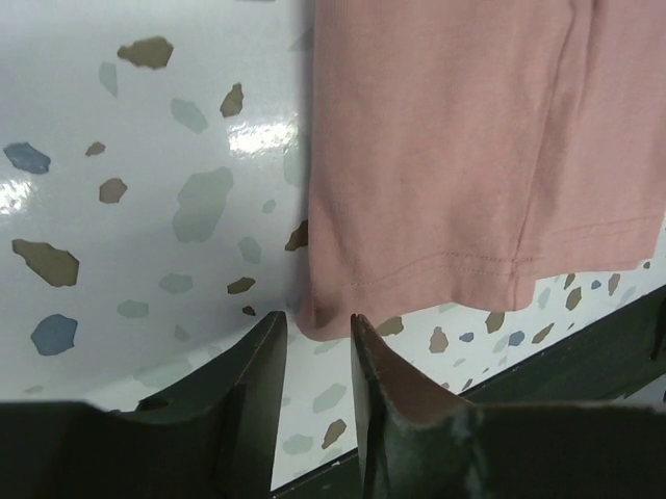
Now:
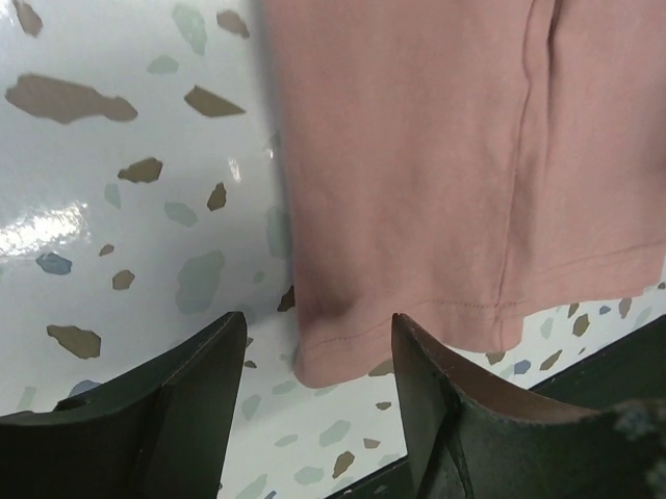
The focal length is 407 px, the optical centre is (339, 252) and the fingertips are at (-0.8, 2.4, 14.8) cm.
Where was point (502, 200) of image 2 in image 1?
[530, 144]
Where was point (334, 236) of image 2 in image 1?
[359, 165]
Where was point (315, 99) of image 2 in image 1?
out of view
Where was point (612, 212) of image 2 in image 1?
[619, 179]
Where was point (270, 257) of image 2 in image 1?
[283, 183]
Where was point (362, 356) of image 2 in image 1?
[373, 308]
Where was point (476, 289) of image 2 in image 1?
[494, 241]
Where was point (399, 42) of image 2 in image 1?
out of view
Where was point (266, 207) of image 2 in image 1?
[286, 123]
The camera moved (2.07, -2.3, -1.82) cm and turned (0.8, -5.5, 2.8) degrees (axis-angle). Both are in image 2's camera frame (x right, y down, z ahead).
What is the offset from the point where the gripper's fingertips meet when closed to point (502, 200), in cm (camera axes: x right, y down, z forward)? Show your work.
In image 1: (530, 144)
Lens distortion: small
Corrected for the turn = (530, 144) rotated by (-0.8, 5.5, -2.8) degrees = (573, 134)
Shift in x = 573 - 502 = 71 px
Pixels from centre = 573 - 339 = 234 px
Depth = (focal length · move right - pixels from centre · move ahead) / shift = (407 · 2.07 - 234 · (-1.82)) / 71 = (842.49 - (-425.88)) / 71 = 1268.37 / 71 = 17.9 cm
Right of the camera = (x - centre x) · depth / focal length = (502 - 339) · 17.9 / 407 = 7.2 cm
Down from the camera = (y - centre y) · depth / focal length = (200 - 252) · 17.9 / 407 = -2.3 cm
From the fingertips = (right, down, depth) - fingertips = (7.2, -2.3, 17.9) - (-0.8, 2.4, 14.8) = (8.0, -4.7, 3.1) cm
Is that point where the fingertips would close? no
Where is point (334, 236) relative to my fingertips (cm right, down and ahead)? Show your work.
In image 1: (359, 165)
Lens distortion: small
Corrected for the turn = (359, 165) rotated by (-0.8, 5.5, -2.8) degrees = (394, 168)
Shift in y = 168 - 236 = -68 px
Pixels from centre = 168 - 252 = -84 px
Depth = (focal length · move down - pixels from centre · move ahead) / shift = (407 · (-2.3) - (-84) · (-1.82)) / (-68) = (-936.1 - 152.88) / (-68) = -1088.98 / (-68) = 16.0 cm
Right of the camera = (x - centre x) · depth / focal length = (334 - 339) · 16.0 / 407 = -0.2 cm
Down from the camera = (y - centre y) · depth / focal length = (236 - 252) · 16.0 / 407 = -0.6 cm
From the fingertips = (right, down, depth) - fingertips = (-0.2, -0.6, 16.0) - (-0.8, 2.4, 14.8) = (0.6, -3.0, 1.2) cm
Is that point where the fingertips would close? no
